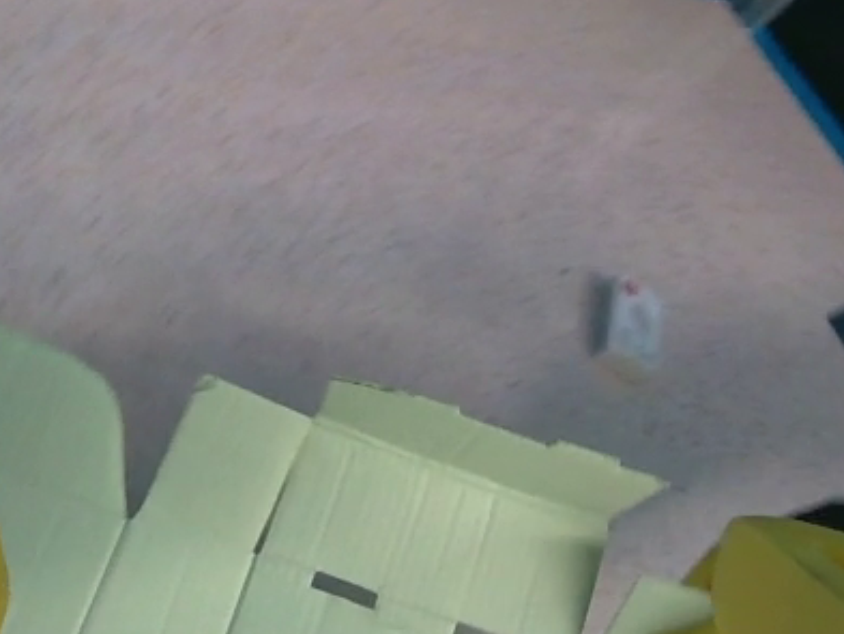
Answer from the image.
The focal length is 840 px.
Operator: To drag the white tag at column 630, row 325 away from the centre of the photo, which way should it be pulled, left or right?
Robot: right
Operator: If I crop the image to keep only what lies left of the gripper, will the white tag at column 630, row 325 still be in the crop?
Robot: no
